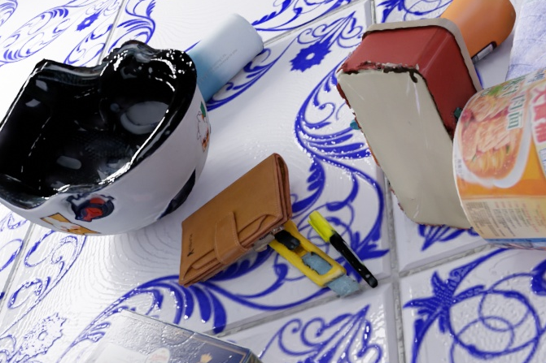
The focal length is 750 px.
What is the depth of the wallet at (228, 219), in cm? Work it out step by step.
Opposite edges: (179, 266), (289, 184)
Physical span across the line of sight ≈ 13.5 cm
Span in the image = √((289 - 179)² + (266 - 184)²) = 137 px
Depth = focal length · physical span / span in the image = 750 · 13.5 / 137 = 73.9 cm
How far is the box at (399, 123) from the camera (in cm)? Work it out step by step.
Opposite edges: (369, 28), (470, 226)
Physical span across the line of sight ≈ 17.5 cm
Span in the image = √((470 - 369)² + (226 - 28)²) = 222 px
Depth = focal length · physical span / span in the image = 750 · 17.5 / 222 = 59.1 cm
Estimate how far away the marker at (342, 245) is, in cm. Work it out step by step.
Opposite edges: (310, 214), (377, 286)
Physical span across the line of sight ≈ 8.8 cm
Span in the image = √((377 - 310)² + (286 - 214)²) = 98 px
Depth = focal length · physical span / span in the image = 750 · 8.8 / 98 = 67.3 cm
